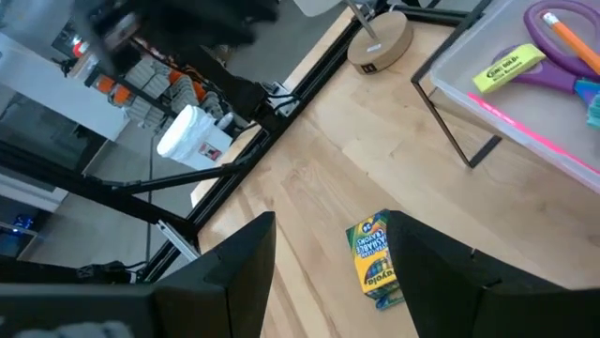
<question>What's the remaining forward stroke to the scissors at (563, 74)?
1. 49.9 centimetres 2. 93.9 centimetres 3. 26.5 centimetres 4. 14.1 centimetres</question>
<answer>4</answer>
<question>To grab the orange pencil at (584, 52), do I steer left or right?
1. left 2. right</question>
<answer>2</answer>
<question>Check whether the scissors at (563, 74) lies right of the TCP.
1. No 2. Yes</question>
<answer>2</answer>
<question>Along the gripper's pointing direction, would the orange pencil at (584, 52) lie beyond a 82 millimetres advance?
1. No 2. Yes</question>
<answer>2</answer>
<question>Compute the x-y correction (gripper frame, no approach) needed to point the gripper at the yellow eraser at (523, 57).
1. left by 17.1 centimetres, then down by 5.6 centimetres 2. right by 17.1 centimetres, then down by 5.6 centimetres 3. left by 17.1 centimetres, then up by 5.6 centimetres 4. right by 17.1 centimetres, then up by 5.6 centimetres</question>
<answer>4</answer>
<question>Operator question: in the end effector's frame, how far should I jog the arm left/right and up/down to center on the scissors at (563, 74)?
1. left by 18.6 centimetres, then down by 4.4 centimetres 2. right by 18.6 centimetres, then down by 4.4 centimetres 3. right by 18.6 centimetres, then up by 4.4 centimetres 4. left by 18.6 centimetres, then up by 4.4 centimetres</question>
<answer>3</answer>
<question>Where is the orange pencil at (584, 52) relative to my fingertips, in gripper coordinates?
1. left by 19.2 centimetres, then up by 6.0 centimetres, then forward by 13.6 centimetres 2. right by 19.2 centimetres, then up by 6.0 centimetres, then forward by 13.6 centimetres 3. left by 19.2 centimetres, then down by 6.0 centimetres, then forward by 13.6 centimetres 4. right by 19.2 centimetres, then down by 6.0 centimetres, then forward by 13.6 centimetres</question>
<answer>2</answer>
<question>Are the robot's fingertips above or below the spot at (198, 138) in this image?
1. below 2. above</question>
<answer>1</answer>
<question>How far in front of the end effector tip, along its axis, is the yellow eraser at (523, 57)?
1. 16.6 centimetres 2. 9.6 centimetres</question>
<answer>1</answer>
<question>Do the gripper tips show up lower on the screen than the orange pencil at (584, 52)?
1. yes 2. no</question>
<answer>1</answer>
